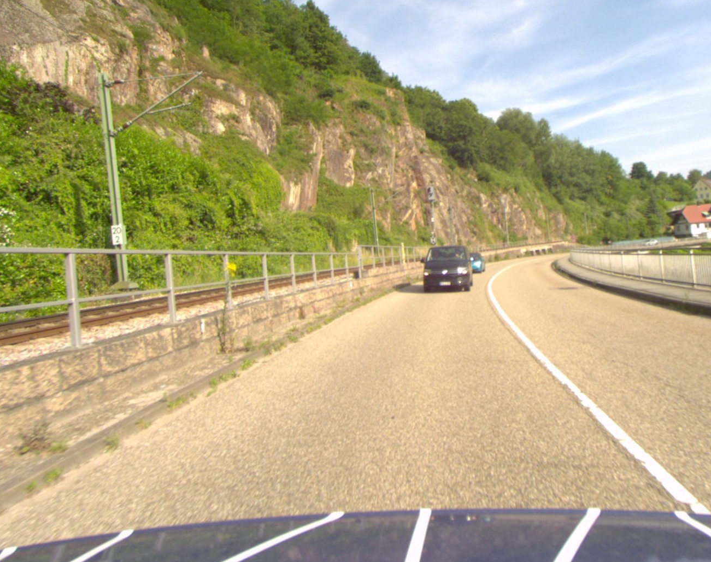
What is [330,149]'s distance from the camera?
212 ft

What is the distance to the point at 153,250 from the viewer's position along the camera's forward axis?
20242mm

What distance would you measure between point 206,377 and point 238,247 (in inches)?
844

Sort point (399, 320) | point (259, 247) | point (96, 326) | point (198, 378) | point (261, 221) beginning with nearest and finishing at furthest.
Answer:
1. point (198, 378)
2. point (96, 326)
3. point (399, 320)
4. point (259, 247)
5. point (261, 221)

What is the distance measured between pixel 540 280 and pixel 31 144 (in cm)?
2273

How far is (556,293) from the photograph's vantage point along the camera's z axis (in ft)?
57.3

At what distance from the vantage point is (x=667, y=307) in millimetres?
11867

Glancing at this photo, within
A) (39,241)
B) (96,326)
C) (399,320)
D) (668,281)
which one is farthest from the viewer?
(39,241)

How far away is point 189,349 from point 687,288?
548 inches

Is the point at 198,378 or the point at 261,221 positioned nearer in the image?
the point at 198,378

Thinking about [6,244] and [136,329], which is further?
[6,244]

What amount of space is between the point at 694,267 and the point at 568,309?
421cm

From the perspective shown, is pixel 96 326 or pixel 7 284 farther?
pixel 7 284

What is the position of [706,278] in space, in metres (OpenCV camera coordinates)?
(9.73, -0.05, 12.45)

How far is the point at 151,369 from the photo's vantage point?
6649 millimetres

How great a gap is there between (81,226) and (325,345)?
14.6m

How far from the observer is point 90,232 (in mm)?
17767

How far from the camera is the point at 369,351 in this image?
9061 millimetres

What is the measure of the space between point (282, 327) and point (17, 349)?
4509mm

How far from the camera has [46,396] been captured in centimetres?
506

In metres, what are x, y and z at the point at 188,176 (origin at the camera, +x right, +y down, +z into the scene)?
(-8.72, -5.71, 28.35)

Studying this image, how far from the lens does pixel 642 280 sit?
697 inches

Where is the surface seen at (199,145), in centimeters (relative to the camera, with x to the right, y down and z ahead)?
(-1218, -1107, 4233)
